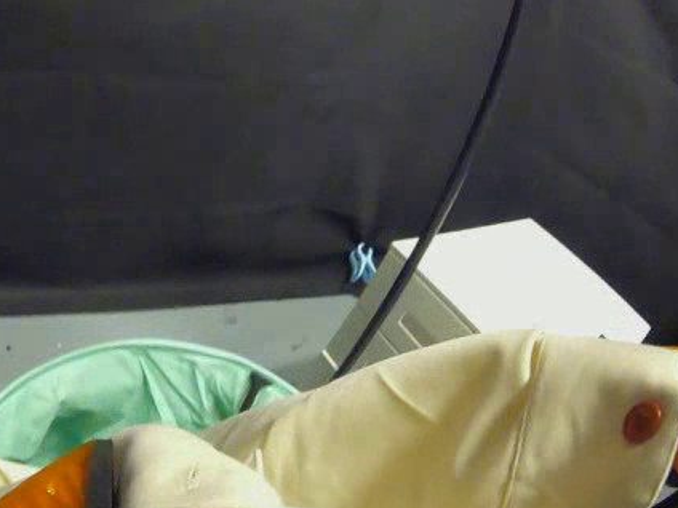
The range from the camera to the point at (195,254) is 117 centimeters.
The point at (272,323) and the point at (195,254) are 35 centimeters apart.
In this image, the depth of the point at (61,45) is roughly 64 centimeters.
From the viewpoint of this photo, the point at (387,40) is 95 centimeters away.
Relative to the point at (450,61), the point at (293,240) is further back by 26 centimeters.
